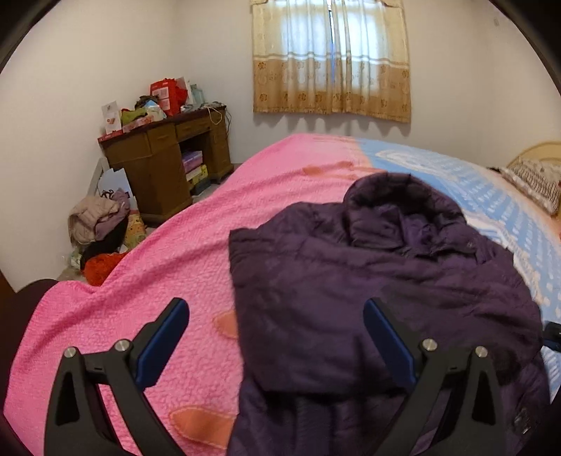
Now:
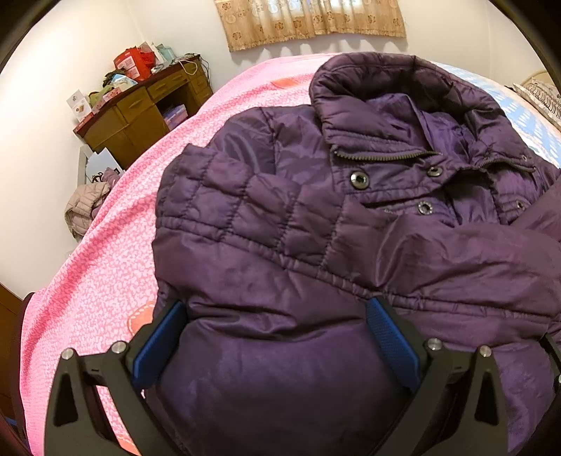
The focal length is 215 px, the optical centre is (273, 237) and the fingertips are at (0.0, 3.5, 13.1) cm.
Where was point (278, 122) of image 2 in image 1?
[321, 218]
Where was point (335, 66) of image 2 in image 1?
[361, 187]
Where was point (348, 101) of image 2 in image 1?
[365, 211]
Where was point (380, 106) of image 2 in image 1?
[380, 212]
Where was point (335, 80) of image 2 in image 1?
[359, 196]
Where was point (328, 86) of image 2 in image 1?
[355, 200]
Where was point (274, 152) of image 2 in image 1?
[316, 235]
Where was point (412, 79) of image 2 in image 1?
[405, 191]
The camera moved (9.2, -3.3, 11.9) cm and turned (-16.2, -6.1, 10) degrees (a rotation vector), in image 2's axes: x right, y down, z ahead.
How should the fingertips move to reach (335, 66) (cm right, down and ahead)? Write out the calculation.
Match in image 1: (361, 187)
Lens distortion: too large to triangulate
Depth by eye ≈ 14.7 cm
Right of the camera ≈ 5.8 cm
Down from the camera ≈ -16.0 cm
Offset = (right, down, depth) − fingertips = (5.8, -16.0, 14.7) − (0.0, 3.5, 13.1) = (5.8, -19.5, 1.6) cm
Between the fingers? no
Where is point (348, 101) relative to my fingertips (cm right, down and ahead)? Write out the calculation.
Match in image 1: (365, 211)
Lens distortion: large, but it has little effect on this depth
With the camera's turn undone = (365, 211) rotated by (16.2, 6.1, -10) degrees = (391, 121)
Shift in x = 391 − 348 = 43 px
Pixels from centre = 391 − 273 = 118 px
Depth = (focal length × move right − pixels from centre × move ahead) ÷ shift = (215 × 9.2 − 118 × 11.9) ÷ 43 = (1978 − 1404.2) ÷ 43 = 573.8 ÷ 43 = 13.3 cm
Right of the camera ≈ 5.7 cm
Down from the camera ≈ -10.4 cm
Offset = (right, down, depth) − fingertips = (5.7, -10.4, 13.3) − (0.0, 3.5, 13.1) = (5.7, -13.9, 0.2) cm
Between the fingers? no
